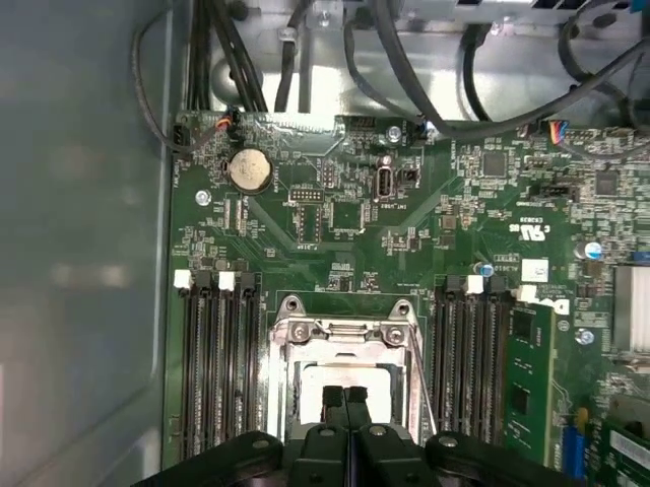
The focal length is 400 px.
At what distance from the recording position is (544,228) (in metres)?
0.203

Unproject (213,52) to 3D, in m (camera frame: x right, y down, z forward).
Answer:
(-0.059, -0.107, 0.219)

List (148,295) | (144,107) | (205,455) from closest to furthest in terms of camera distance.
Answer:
(205,455)
(144,107)
(148,295)

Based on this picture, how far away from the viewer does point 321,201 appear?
0.203 metres

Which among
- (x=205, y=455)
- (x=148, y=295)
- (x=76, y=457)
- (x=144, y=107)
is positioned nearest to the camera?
(x=205, y=455)

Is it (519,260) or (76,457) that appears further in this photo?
(519,260)

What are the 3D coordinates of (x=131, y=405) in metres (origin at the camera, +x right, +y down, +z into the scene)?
(-0.082, 0.068, 0.172)

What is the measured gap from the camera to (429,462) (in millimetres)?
104

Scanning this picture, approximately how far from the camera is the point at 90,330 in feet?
0.460

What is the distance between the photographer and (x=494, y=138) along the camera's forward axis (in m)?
0.204

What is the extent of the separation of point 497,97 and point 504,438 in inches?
6.89

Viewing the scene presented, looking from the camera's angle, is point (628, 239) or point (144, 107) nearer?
point (144, 107)

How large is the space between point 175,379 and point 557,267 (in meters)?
0.200

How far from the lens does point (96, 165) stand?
0.456ft

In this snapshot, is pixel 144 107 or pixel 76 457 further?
pixel 144 107

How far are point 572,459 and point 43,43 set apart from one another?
0.881ft

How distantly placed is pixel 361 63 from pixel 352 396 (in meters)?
0.170

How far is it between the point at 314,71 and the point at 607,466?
9.26 inches

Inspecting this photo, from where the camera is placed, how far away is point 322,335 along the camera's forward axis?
0.197m

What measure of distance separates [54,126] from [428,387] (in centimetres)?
18.7

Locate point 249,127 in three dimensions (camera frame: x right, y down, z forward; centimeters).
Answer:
(-3.7, -6.1, 20.3)

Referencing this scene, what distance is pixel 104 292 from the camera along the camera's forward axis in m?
0.148

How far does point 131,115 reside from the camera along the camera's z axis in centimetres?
16.3
